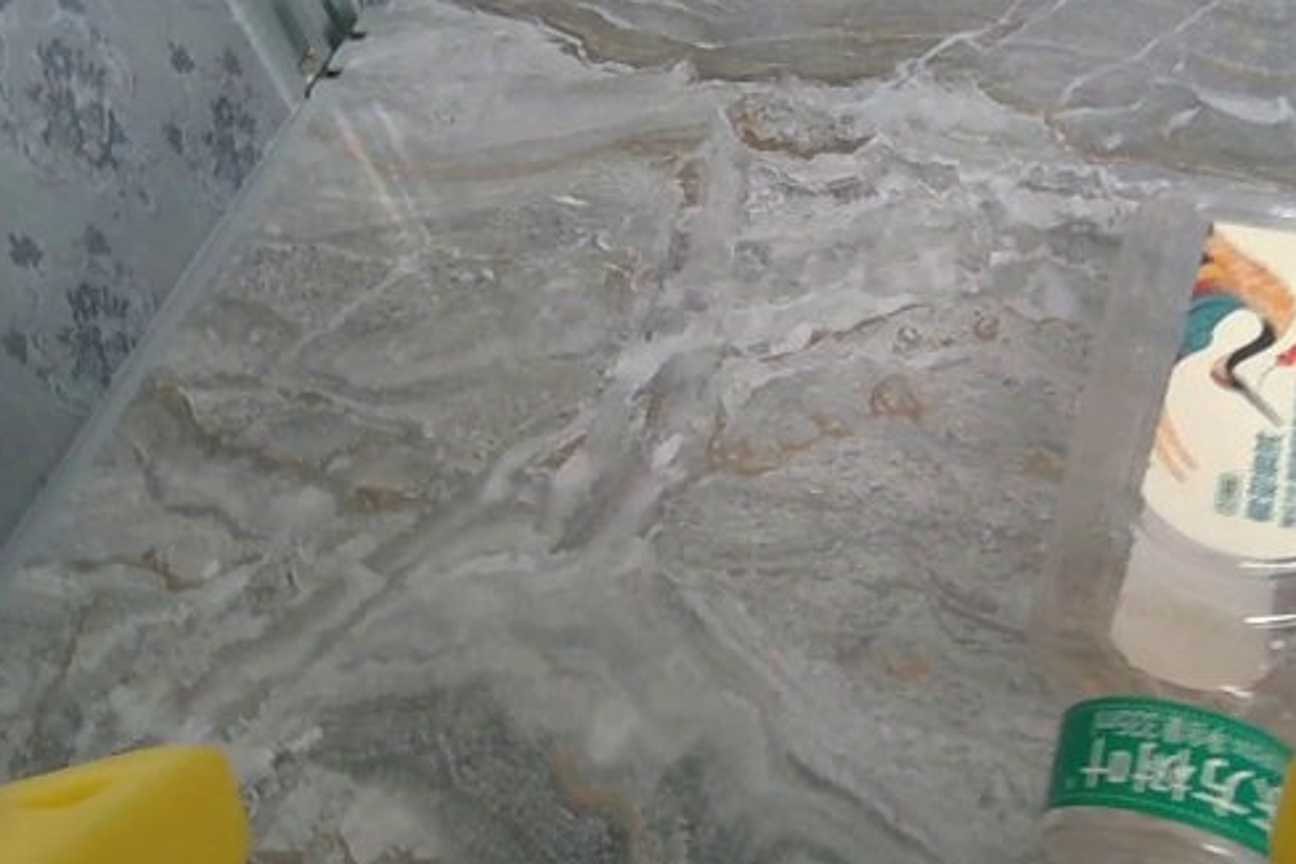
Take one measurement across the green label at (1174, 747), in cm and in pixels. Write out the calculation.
Actual span ≈ 1.7 cm
Opposite edges: (1161, 814), (1183, 705)
Span in the image = √((1183 - 1161)² + (814 - 705)²) = 111 px
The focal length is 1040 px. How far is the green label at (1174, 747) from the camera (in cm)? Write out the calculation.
Depth = focal length · actual span / span in the image = 1040 · 1.7 / 111 = 15.9 cm
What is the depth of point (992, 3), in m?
0.38
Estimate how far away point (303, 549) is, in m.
0.27
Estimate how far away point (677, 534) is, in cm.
25.7
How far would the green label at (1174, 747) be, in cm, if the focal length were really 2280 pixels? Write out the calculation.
Depth = focal length · actual span / span in the image = 2280 · 1.7 / 111 = 34.9 cm
